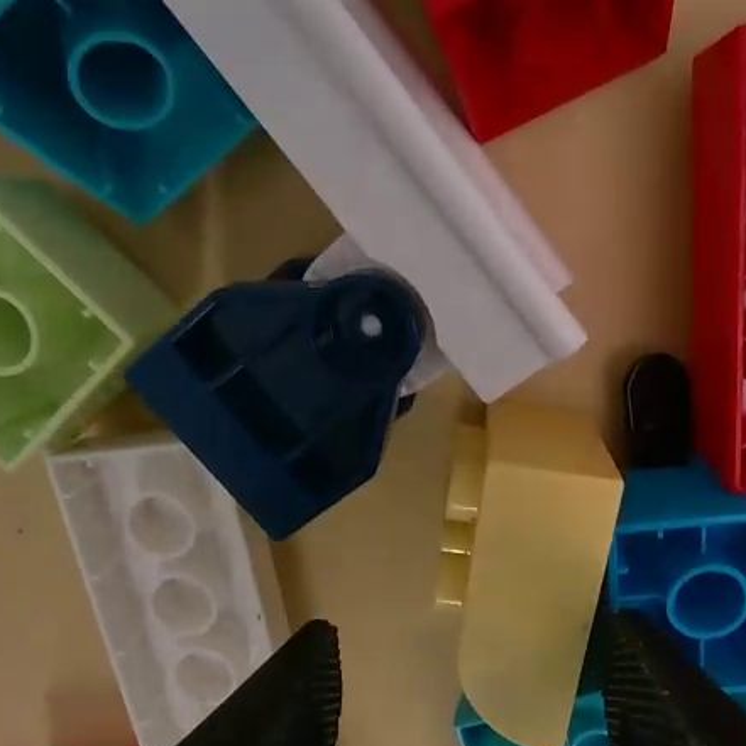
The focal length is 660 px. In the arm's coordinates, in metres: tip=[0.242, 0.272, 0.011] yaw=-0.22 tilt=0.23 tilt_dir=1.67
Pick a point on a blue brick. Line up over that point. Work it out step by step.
Blue brick: pixel (713, 594)
Spot straight below the gripper: (472, 614)
Gap right in the image ≈ 0.040 m
Gap up in the image ≈ -0.001 m
Image right, in the arm's axes = (cos(yaw), sin(yaw)) = (cos(-0.22), sin(-0.22)) = (0.976, -0.218)
Image up, in the arm's axes = (-sin(yaw), cos(yaw)) = (0.218, 0.976)
Move = gap right × image right + gap up × image up = 0.040 × (0.976, -0.218) + (-0.001) × (0.218, 0.976) = (0.039, -0.010) m
Target = tip + move = (0.242, 0.272) + (0.039, -0.010) = (0.281, 0.262) m
Length of the move = √(0.039² + (-0.010)²) = 0.040 m
Already lined up (within 0.02 m)? 0.040 ≥ 0.02, so no
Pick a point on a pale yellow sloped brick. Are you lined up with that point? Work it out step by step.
Pale yellow sloped brick: pixel (545, 548)
Spot straight below the gripper: (472, 614)
Gap right in the image ≈ 0.012 m
Gap up in the image ≈ 0.012 m
Image right, in the arm's axes = (cos(yaw), sin(yaw)) = (cos(-0.22), sin(-0.22)) = (0.976, -0.218)
Image up, in the arm's axes = (-sin(yaw), cos(yaw)) = (0.218, 0.976)
Move = gap right × image right + gap up × image up = 0.012 × (0.976, -0.218) + 0.012 × (0.218, 0.976) = (0.014, 0.009) m
Target = tip + move = (0.242, 0.272) + (0.014, 0.009) = (0.256, 0.281) m
Length of the move = √(0.014² + 0.009²) = 0.017 m
Lined up (within 0.02 m)? 0.017 < 0.02, so yes
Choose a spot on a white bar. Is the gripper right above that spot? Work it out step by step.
White bar: pixel (400, 188)
Spot straight below the gripper: (472, 614)
Gap right in the image ≈ -0.008 m
Gap up in the image ≈ 0.063 m
Image right, in the arm's axes = (cos(yaw), sin(yaw)) = (cos(-0.22), sin(-0.22)) = (0.976, -0.218)
Image up, in the arm's axes = (-sin(yaw), cos(yaw)) = (0.218, 0.976)
Move = gap right × image right + gap up × image up = -0.008 × (0.976, -0.218) + 0.063 × (0.218, 0.976) = (0.006, 0.063) m
Target = tip + move = (0.242, 0.272) + (0.006, 0.063) = (0.248, 0.335) m
Length of the move = √(0.006² + 0.063²) = 0.063 m
Lined up (within 0.02 m)? 0.063 ≥ 0.02, so no
